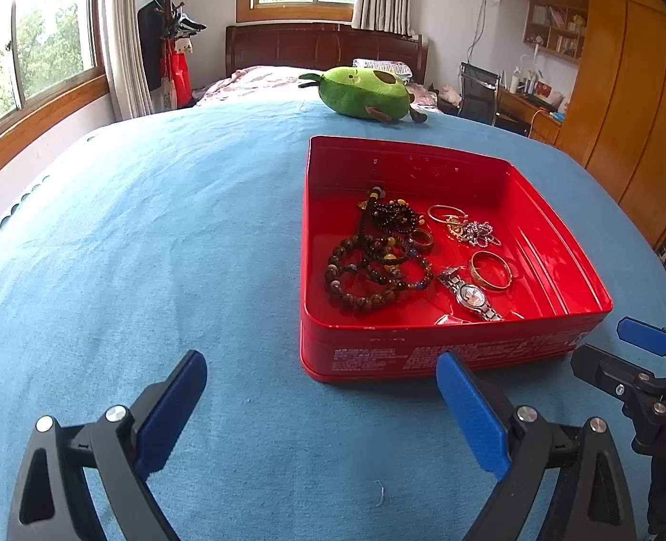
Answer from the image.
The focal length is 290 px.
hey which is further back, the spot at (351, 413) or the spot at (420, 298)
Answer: The spot at (420, 298).
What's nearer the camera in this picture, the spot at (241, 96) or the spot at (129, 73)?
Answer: The spot at (129, 73).
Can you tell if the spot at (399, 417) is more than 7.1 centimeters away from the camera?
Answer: Yes.
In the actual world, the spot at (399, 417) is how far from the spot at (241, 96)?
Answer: 208.2 centimeters.
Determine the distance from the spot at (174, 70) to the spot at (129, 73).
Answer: 45.4 centimeters.
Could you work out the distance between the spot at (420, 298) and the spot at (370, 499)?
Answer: 15.8 centimeters.
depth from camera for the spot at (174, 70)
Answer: 154.2 centimeters.
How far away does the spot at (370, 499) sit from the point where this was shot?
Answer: 13.1 centimeters.
